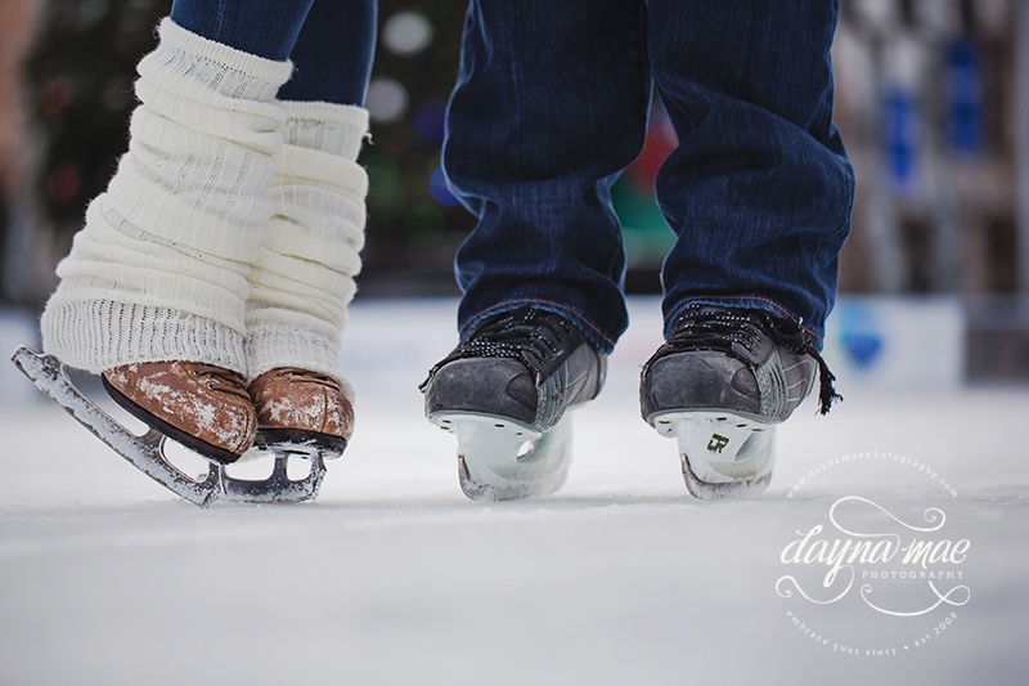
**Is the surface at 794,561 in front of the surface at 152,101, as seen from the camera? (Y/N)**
Y.

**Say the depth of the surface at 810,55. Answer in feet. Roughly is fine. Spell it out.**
Five feet.

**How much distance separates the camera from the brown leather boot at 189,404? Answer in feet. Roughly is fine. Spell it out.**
Four feet.

